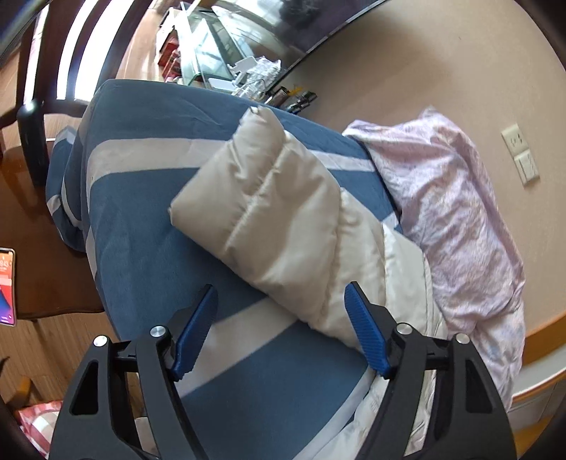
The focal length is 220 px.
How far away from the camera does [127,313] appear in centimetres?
8.7

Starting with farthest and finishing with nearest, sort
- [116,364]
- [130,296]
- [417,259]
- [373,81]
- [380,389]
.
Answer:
[373,81]
[417,259]
[380,389]
[130,296]
[116,364]

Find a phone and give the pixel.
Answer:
(7, 287)

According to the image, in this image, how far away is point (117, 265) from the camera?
0.093 meters

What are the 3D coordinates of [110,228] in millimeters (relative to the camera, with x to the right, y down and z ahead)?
(-97, -1, 95)

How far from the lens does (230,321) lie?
12.6 centimetres

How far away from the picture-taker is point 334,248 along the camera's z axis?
17.9cm

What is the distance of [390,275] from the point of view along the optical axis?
0.237 m

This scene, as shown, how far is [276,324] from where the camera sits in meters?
0.148

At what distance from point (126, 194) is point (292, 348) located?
15.6cm

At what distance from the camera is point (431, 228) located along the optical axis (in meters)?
0.398

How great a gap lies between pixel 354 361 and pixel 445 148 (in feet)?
1.667

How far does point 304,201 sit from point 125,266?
0.425 ft

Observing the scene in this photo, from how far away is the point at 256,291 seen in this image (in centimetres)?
14.8

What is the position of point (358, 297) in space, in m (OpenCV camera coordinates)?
(0.037, 0.033, 0.099)

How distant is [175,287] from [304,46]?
0.829 metres

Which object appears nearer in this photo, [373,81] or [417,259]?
[417,259]

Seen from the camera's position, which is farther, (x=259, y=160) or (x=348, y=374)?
(x=348, y=374)
